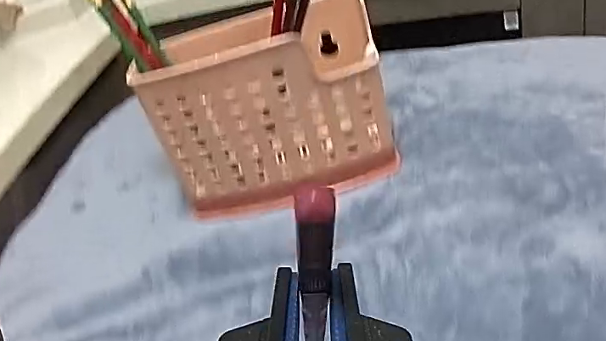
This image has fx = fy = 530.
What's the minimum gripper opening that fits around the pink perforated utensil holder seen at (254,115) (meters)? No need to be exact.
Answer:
0.18 meters
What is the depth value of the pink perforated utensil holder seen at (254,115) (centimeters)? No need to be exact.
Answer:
40 centimeters
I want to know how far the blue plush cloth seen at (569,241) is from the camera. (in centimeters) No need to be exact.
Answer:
33 centimeters
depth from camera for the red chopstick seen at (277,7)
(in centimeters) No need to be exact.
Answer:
35 centimeters
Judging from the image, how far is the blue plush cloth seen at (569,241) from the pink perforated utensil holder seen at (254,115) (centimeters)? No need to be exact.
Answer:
25 centimeters
